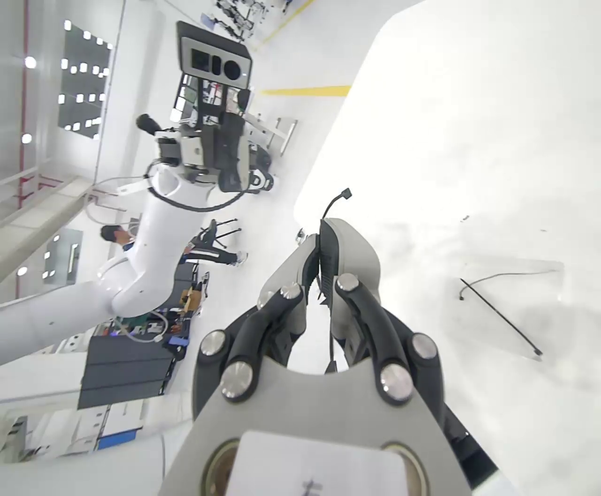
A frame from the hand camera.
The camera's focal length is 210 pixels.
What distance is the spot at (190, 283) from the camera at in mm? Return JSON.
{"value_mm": 4095}
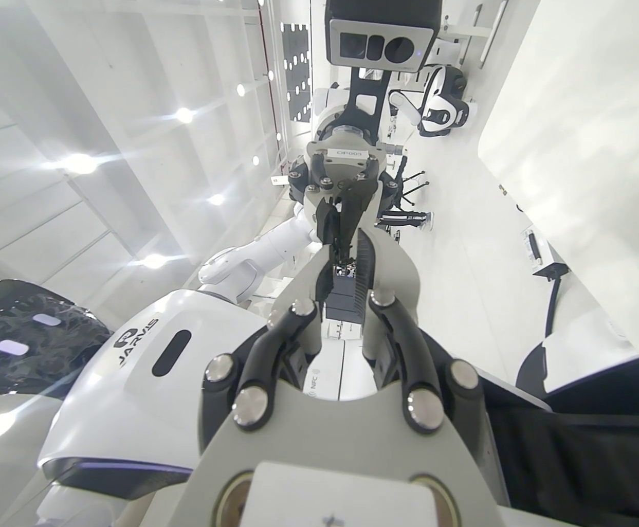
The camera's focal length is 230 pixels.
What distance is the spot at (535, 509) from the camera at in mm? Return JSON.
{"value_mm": 440}
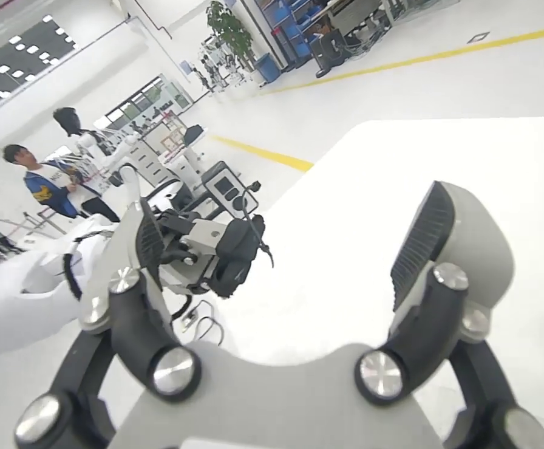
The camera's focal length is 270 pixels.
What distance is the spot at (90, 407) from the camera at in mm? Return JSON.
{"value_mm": 73}
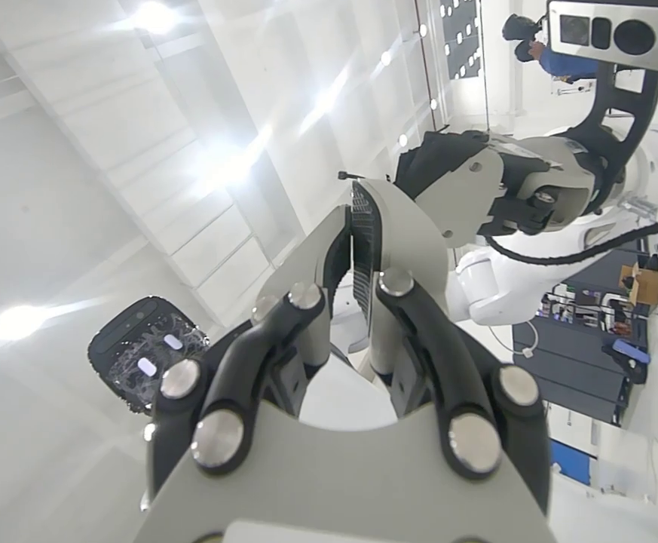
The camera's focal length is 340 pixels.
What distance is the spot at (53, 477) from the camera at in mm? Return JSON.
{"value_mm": 3992}
